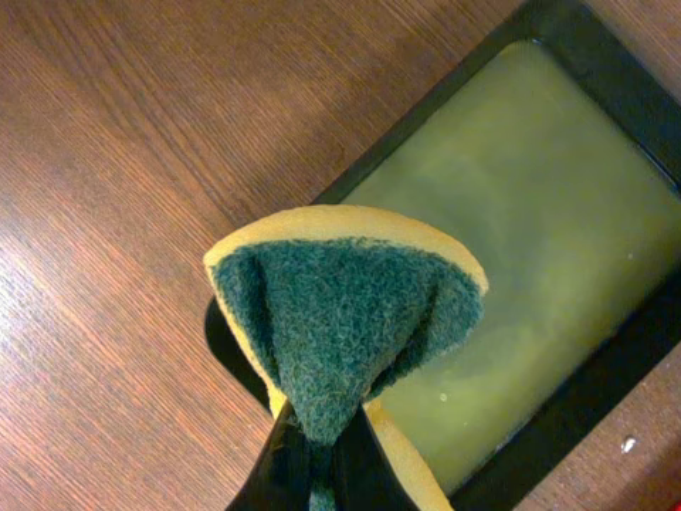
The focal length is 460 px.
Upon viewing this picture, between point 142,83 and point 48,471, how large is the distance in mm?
240

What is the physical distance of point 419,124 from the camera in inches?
10.94

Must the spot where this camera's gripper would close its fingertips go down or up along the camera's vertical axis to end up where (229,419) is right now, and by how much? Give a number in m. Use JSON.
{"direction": "down", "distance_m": 0.064}

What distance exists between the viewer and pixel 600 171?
28.7cm

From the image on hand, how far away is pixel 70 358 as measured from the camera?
0.269 metres

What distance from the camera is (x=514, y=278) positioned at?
0.926 feet

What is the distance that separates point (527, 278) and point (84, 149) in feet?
0.918

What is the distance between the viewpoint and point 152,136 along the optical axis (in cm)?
27.6

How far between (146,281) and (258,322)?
0.712 feet

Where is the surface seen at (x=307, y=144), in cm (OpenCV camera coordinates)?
(-2.0, -6.8, 28.1)

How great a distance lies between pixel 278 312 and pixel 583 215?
0.262m

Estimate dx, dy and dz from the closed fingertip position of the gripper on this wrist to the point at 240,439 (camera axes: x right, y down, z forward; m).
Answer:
(-0.056, 0.076, 0.178)

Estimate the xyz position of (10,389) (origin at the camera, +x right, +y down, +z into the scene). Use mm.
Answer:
(-196, 80, 266)

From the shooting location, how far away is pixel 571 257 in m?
0.284

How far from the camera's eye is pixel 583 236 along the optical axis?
0.285 m

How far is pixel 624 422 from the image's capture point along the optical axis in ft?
0.940

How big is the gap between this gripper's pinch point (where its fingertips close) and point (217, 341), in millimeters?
149

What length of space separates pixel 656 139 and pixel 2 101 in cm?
39.3

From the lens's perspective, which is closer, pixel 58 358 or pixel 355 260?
pixel 355 260

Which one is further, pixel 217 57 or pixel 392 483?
pixel 217 57

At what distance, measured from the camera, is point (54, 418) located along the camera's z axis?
0.877 feet

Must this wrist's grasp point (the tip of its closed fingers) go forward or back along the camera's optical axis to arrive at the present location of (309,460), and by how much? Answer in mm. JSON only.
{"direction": "back", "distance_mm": 28}

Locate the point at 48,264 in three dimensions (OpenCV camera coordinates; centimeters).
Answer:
(-17.5, 0.6, 27.0)

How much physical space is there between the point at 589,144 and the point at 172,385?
0.963 feet

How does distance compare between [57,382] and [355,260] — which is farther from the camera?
[57,382]
